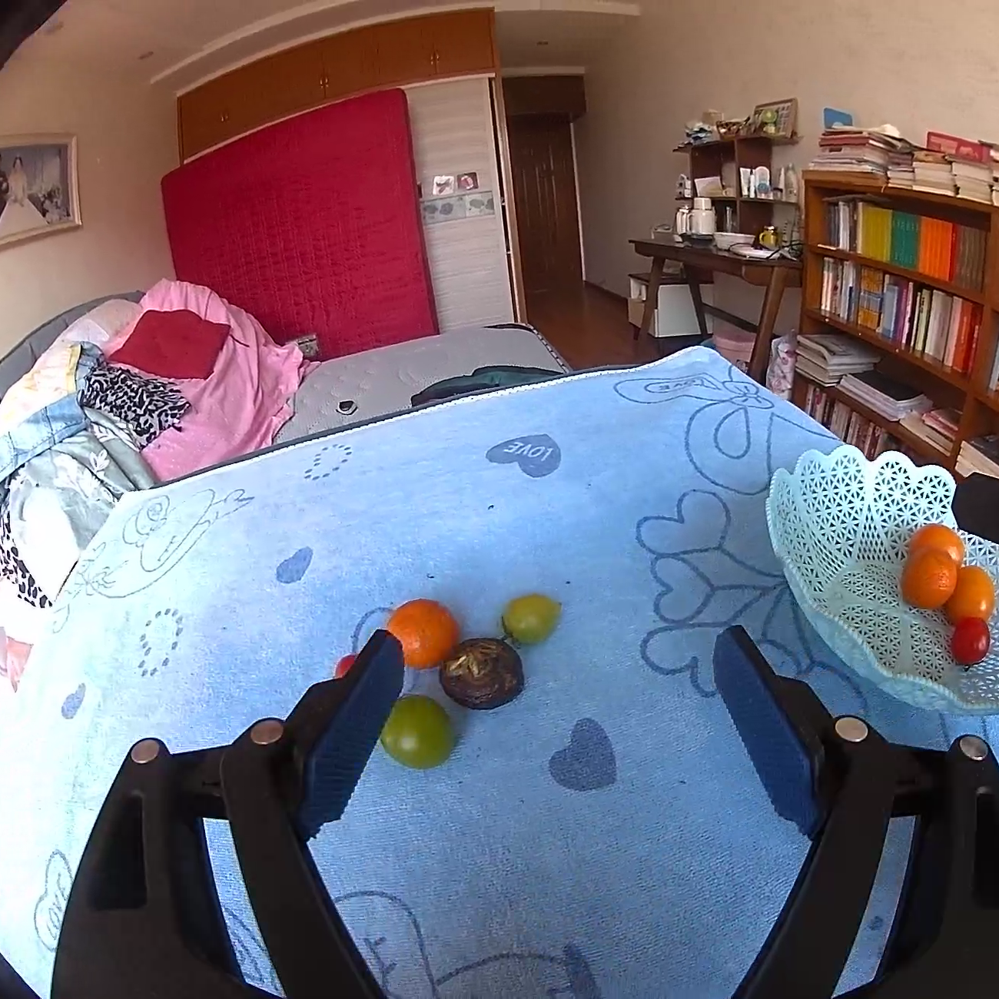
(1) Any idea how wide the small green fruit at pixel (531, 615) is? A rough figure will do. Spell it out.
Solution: three centimetres
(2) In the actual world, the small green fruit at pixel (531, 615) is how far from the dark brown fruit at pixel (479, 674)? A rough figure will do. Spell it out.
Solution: four centimetres
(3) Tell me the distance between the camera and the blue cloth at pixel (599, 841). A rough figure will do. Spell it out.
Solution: sixteen centimetres
